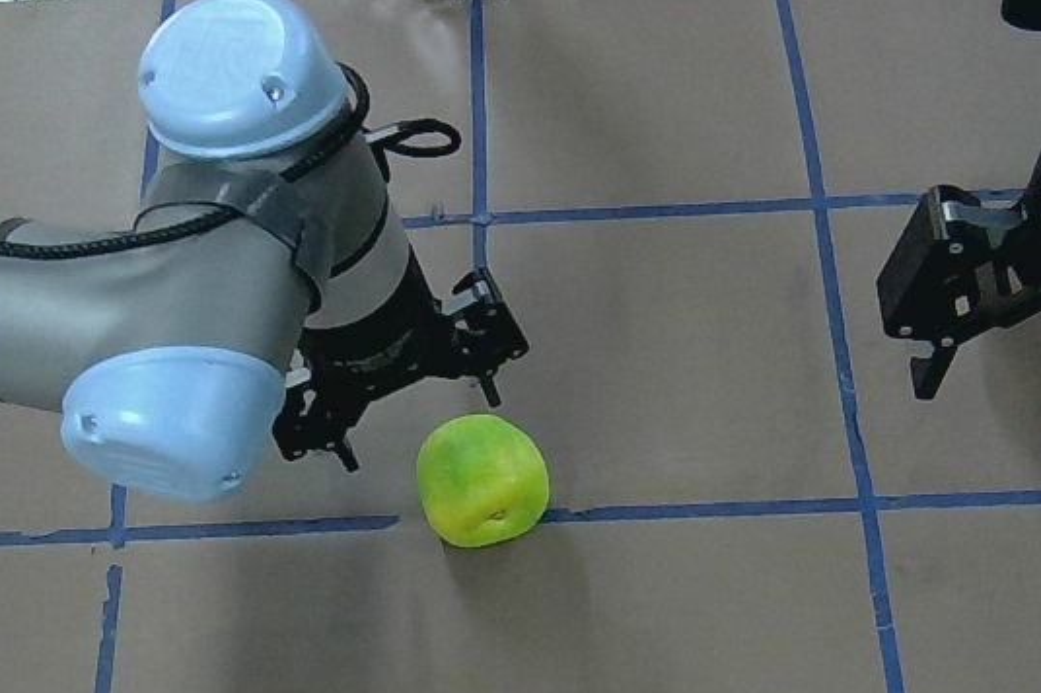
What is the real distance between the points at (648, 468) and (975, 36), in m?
0.449
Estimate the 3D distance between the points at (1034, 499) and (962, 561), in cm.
6.4
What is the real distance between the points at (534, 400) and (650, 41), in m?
0.327
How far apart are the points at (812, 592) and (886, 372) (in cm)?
16.9
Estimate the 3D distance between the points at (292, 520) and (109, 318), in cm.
39.2
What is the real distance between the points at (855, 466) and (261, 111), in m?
0.512
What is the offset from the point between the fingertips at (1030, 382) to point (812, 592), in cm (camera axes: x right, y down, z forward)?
-2.3, 10.1, 26.8
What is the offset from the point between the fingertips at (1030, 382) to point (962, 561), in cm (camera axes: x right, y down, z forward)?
7.3, 8.1, 27.4
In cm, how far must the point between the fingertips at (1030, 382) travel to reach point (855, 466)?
30.3
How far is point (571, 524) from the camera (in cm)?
87.8
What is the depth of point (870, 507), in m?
0.873
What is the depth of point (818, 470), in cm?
88.6
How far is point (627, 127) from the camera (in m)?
1.008
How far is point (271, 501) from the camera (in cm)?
90.0
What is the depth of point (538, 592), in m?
0.863
